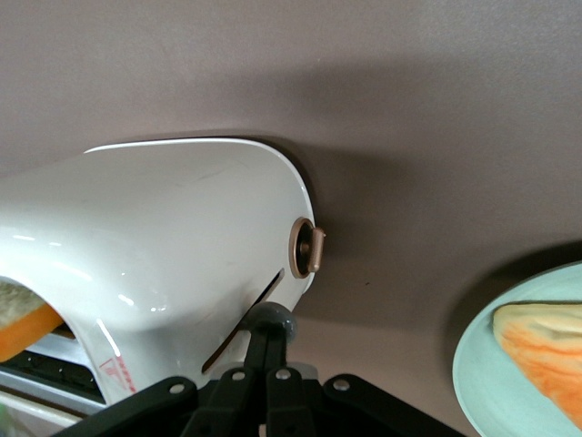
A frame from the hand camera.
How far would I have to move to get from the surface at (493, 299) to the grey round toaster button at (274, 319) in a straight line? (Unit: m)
about 0.145 m
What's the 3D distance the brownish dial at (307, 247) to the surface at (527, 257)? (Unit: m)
about 0.140 m
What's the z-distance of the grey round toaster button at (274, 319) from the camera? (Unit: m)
about 0.157 m
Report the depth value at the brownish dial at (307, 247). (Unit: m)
about 0.227 m
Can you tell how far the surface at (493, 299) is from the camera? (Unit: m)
about 0.216 m
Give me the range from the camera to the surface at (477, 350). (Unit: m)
about 0.247 m
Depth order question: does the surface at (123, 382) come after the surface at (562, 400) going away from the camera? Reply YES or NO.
NO
